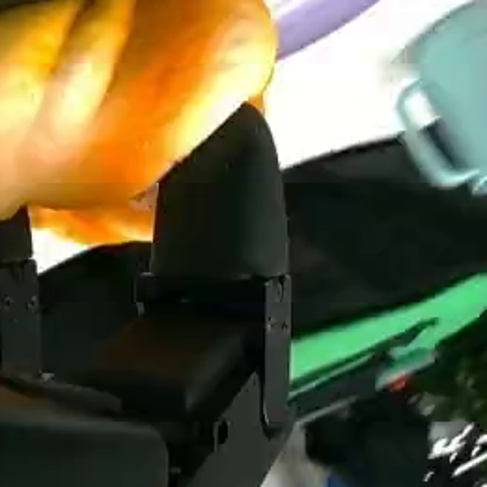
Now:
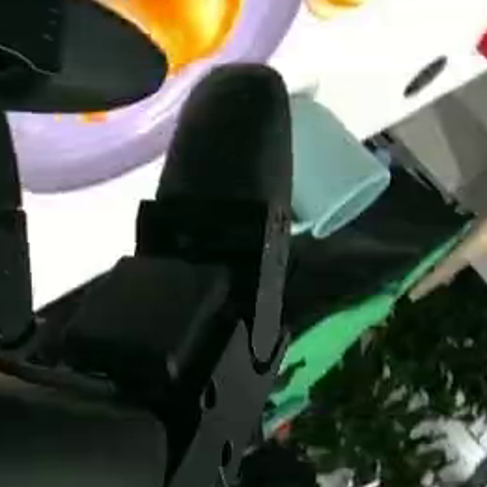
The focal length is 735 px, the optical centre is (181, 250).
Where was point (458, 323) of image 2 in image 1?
out of view
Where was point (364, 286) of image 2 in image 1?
out of view
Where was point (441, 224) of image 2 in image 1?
out of view
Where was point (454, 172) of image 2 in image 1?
out of view
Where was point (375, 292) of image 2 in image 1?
out of view
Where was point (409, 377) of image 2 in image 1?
out of view
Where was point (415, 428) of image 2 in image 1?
out of view
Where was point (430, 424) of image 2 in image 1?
out of view
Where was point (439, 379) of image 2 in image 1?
out of view
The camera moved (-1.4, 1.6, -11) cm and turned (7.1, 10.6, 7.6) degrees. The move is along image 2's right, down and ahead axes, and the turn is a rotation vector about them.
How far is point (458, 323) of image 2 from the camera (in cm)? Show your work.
In image 1: out of view, so can't triangulate
Estimated depth ≈ 383.3 cm
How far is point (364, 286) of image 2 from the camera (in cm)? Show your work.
In image 1: out of view, so can't triangulate
Estimated depth ≈ 105.9 cm
